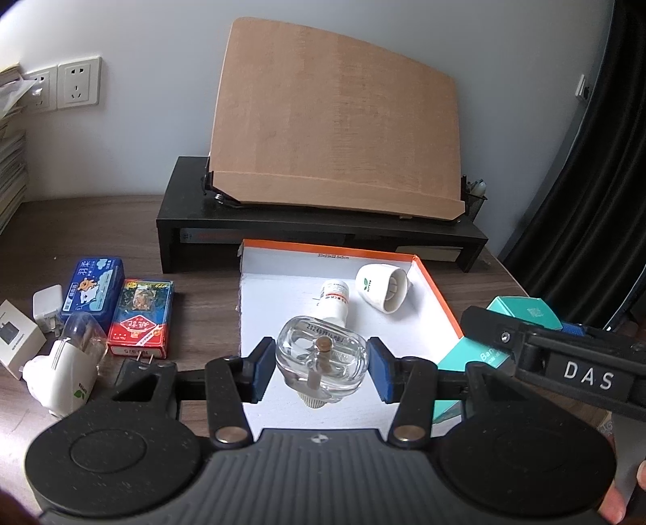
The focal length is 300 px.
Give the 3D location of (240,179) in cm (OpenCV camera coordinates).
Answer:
(-9.1, -10.8, 31.9)

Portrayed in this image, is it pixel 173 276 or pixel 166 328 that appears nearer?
pixel 166 328

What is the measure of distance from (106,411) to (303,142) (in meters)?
0.36

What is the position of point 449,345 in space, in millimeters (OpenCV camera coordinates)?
(144, 79, 314)

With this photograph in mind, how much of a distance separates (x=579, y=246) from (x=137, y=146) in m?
1.04

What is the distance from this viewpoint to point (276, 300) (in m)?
0.34

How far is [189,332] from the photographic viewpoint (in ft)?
0.92

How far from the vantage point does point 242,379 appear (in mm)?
99

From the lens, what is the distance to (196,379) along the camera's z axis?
0.09 meters

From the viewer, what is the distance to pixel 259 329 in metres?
0.30

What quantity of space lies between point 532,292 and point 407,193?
2.151ft

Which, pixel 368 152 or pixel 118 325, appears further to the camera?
pixel 368 152

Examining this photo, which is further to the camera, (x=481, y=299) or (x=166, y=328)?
(x=481, y=299)

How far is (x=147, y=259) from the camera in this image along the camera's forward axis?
33.7 centimetres

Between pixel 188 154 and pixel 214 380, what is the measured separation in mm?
463

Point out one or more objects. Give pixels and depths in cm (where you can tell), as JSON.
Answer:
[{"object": "white charger plug", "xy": [47, 305]}, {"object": "clear bottle", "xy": [321, 363]}, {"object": "tilted tan wooden board", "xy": [335, 117], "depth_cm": 36.2}, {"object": "black monitor riser", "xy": [194, 210], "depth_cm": 30.6}, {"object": "red-printed label", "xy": [334, 301], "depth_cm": 31.3}, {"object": "dark wood-grain worktop", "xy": [202, 307], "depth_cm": 30.6}]

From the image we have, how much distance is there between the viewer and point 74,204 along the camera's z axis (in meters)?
0.38

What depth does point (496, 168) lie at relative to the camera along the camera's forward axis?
637mm
